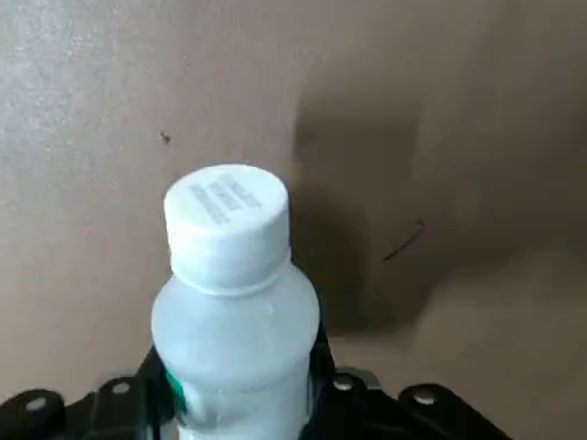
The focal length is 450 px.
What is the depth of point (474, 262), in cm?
15.1
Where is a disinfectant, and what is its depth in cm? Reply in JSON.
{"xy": [228, 252], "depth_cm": 9.5}
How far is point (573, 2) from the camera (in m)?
0.107
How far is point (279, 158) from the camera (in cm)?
14.1
